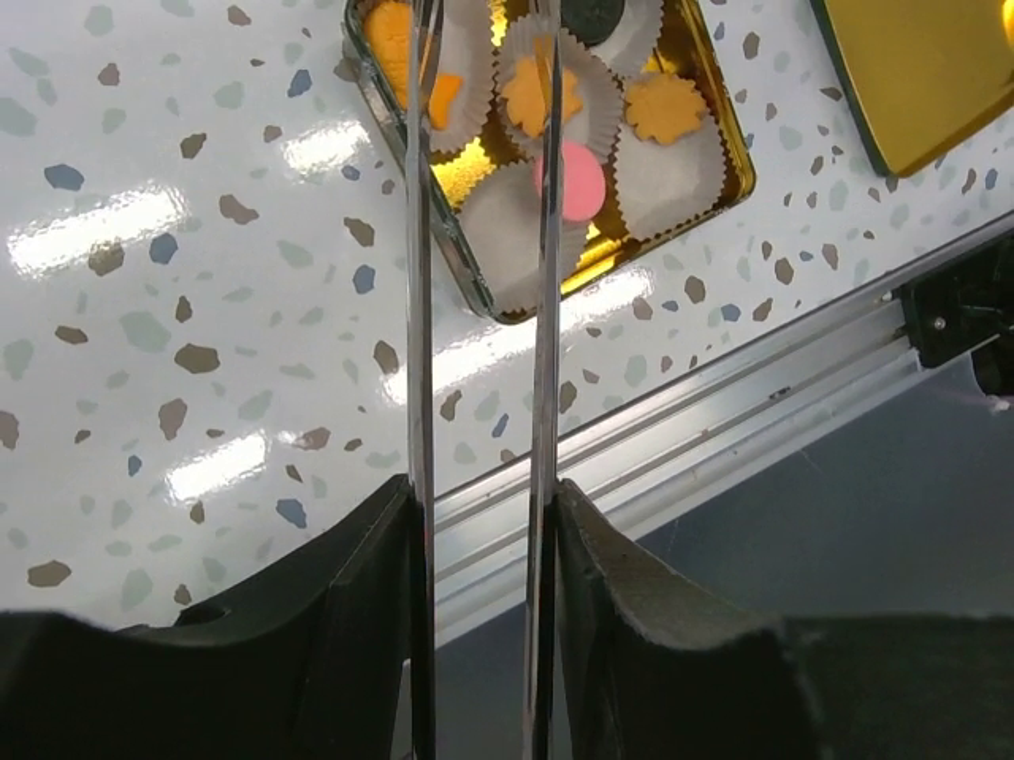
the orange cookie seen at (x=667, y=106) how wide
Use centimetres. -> It measures about 4.0 centimetres.
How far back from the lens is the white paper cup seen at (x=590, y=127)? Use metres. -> Approximately 0.343 metres.
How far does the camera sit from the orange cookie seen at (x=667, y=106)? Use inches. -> It's roughly 13.8 inches from the lens.
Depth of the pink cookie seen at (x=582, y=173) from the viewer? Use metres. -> 0.334 metres.
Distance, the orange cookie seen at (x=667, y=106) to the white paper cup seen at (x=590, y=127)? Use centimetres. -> approx 4.8 centimetres
